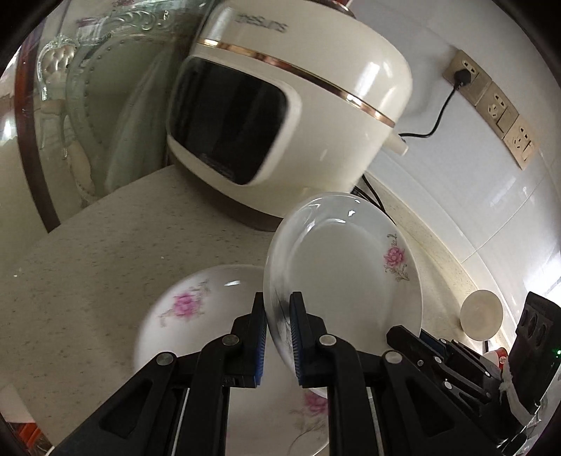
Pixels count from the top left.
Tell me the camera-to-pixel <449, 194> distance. The camera is 0.327 metres from pixel <449, 194>.
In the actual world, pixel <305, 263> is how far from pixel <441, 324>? roughly 0.313 metres
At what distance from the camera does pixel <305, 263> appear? 0.152 metres, roughly.
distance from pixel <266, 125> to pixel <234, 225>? I get 0.118 metres.
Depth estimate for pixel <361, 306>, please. It's 0.155 metres away.
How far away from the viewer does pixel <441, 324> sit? Close to 0.269 metres.
